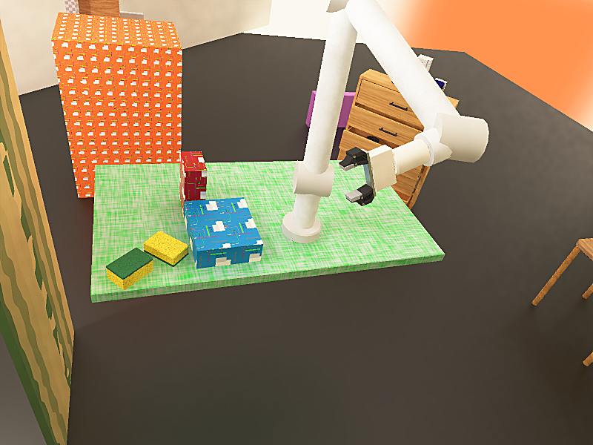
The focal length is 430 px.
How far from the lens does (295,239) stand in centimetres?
119.5

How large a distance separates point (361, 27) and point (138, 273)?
723 mm

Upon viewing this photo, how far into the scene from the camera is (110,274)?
0.973m

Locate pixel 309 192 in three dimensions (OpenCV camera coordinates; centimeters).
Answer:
(3.3, -7.7, 111.3)

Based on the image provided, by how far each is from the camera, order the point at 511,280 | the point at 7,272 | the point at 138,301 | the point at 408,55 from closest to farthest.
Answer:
the point at 408,55
the point at 7,272
the point at 138,301
the point at 511,280

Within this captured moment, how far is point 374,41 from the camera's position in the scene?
0.870 meters

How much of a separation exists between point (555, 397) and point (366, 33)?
6.157 ft

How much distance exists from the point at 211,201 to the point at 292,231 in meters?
0.236

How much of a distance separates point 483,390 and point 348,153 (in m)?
1.597

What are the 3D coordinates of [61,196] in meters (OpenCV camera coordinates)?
(-1.302, -0.142, 2.389)

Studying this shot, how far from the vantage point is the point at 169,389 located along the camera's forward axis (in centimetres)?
165.4

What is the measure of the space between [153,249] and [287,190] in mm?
497

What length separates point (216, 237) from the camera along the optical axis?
3.518 feet

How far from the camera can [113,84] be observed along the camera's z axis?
2.074m

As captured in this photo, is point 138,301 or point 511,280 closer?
point 138,301

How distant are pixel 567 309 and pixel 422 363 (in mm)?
1057

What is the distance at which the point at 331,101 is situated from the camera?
1000mm

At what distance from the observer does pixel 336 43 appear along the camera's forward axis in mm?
939

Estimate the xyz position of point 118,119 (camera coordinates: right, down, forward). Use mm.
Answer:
(-904, -521, 2189)

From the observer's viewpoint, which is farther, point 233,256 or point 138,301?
point 138,301

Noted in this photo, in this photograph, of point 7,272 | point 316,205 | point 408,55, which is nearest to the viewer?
point 408,55

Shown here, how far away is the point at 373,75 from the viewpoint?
8.506 feet

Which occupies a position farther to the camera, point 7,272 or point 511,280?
point 511,280
